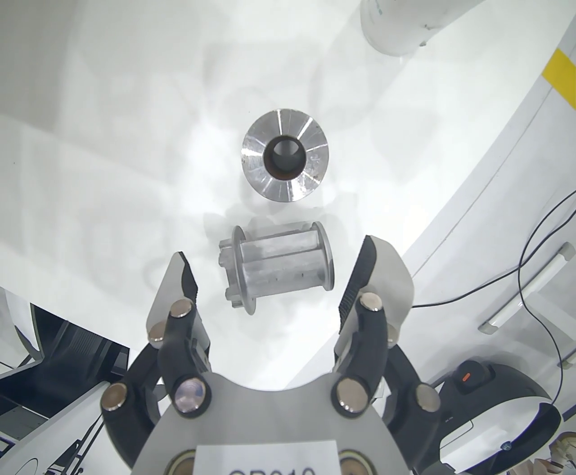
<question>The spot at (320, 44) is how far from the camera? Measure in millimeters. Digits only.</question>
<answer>112</answer>
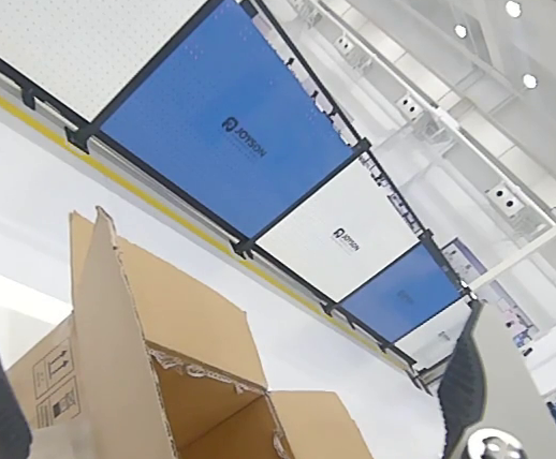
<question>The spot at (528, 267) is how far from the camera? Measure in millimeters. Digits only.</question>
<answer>6641</answer>
